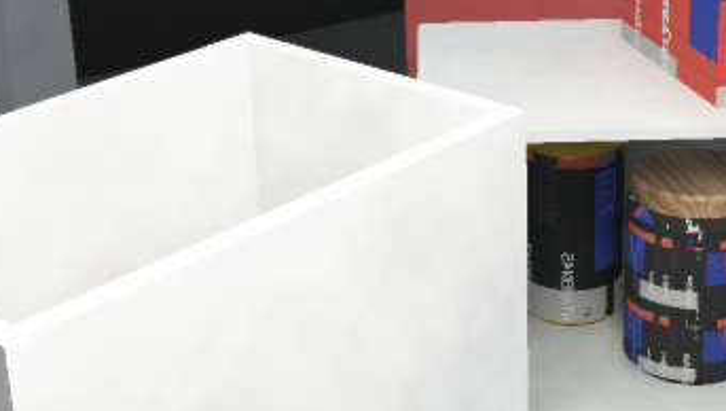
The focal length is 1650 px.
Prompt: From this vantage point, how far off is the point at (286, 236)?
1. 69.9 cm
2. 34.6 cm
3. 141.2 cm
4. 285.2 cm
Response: 1. 69.9 cm

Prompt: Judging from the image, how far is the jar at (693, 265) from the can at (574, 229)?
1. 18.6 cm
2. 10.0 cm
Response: 2. 10.0 cm

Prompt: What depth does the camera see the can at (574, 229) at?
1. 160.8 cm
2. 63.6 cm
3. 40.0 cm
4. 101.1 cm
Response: 4. 101.1 cm

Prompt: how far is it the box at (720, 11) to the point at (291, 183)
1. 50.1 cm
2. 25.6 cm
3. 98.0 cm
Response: 2. 25.6 cm

